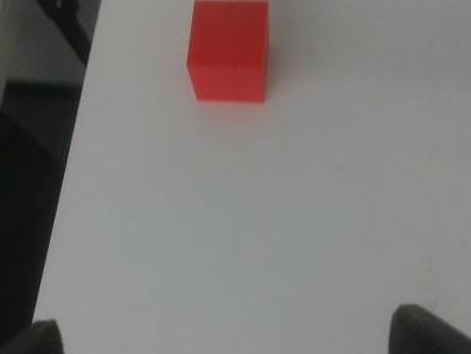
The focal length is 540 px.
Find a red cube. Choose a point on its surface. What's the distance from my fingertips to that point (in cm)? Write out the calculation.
Where the fingertips would meet: at (236, 345), depth ≈ 11.9 cm
Red cube: at (229, 50), depth ≈ 34.1 cm
Ahead = object depth - fingertip depth = 34.1 - 11.9 = 22.2 cm
Right of the fingertips ≈ 0.3 cm
Down from the fingertips ≈ -13.4 cm
Straight-line distance = √(ahead² + right² + down²) = √(22.2² + 0.3² + (-13.4)²) = 25.9 cm
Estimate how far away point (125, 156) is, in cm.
38.5
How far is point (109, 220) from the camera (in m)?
0.375
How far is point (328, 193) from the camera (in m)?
0.359
